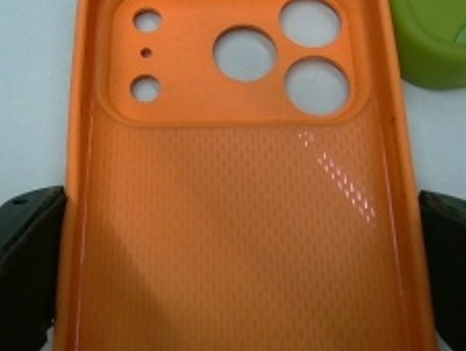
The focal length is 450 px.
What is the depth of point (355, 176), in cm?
9.3
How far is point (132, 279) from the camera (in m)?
0.088
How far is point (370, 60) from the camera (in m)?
0.100
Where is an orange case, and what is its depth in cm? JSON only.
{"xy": [244, 298], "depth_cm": 8.6}
